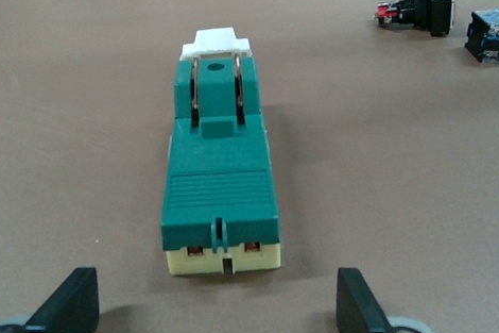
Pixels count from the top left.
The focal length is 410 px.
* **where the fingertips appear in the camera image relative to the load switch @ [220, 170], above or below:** below
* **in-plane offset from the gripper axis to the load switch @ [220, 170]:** 1 mm right, then 48 mm up
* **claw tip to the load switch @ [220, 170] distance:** 49 mm
